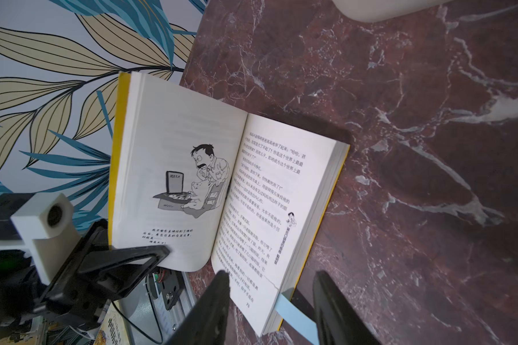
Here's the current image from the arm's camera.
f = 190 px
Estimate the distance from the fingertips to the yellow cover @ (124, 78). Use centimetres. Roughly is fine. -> 18
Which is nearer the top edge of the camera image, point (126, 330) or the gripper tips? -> the gripper tips
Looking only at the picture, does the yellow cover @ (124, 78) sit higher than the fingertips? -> yes
